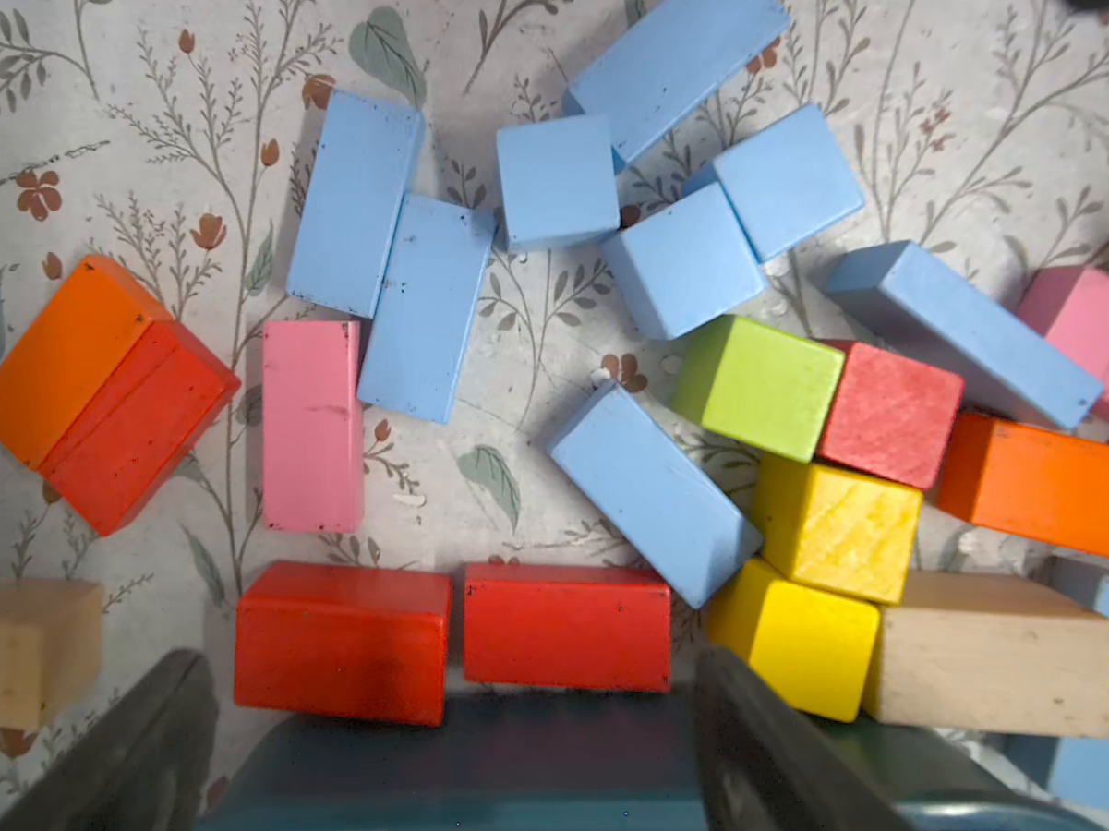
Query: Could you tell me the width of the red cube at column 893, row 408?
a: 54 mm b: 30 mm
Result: b
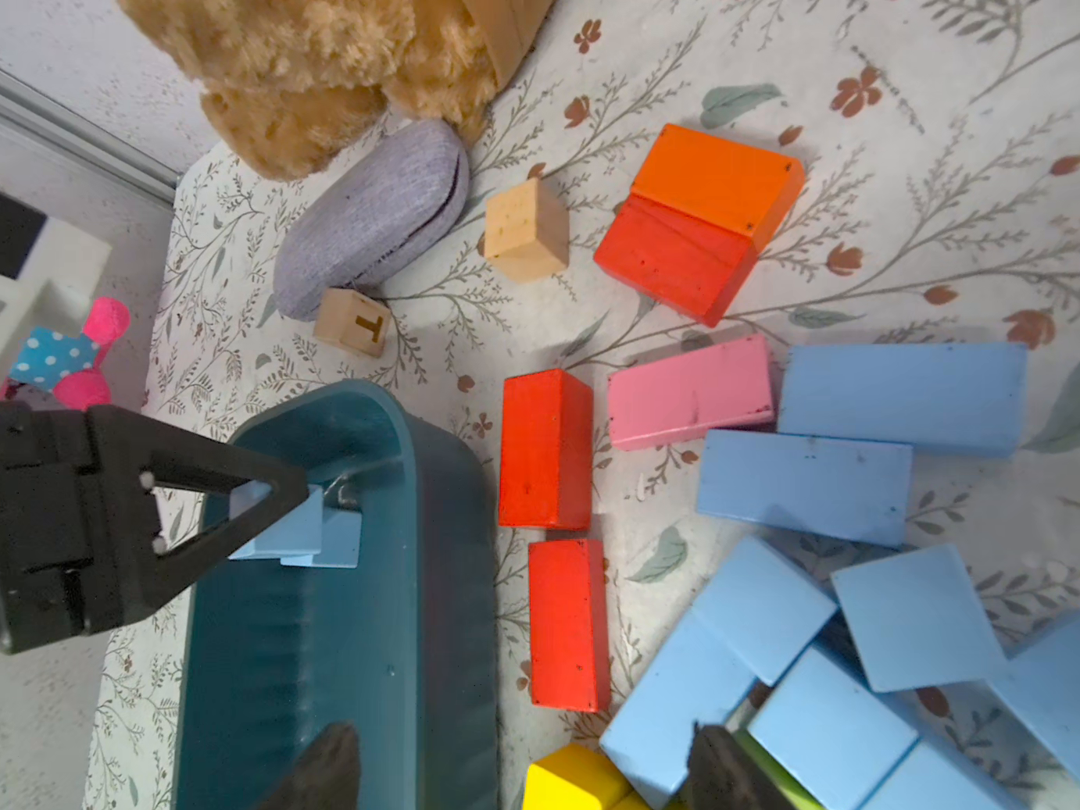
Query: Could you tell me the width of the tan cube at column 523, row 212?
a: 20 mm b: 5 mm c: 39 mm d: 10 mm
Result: c
